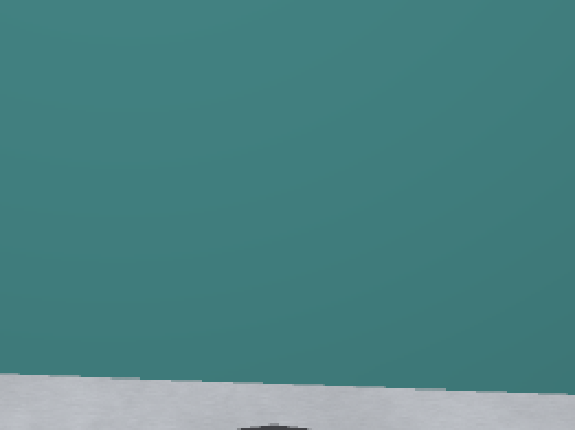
> If you measured from the camera, would pixel 233,3 or pixel 154,400 be closer?
pixel 154,400
> distance camera pixel 34,413
Give it in inches. Leave out the unit.
16.4
> I want to know how far pixel 40,51 is from the camera. Give it in inches. Leave out the unit.
24.7
> How far from pixel 34,413 is pixel 233,3 (inches)? Leave out the unit.
13.4
> Distance between pixel 154,400 and pixel 40,51 please
Give it in inches. Leave out the unit.
12.2
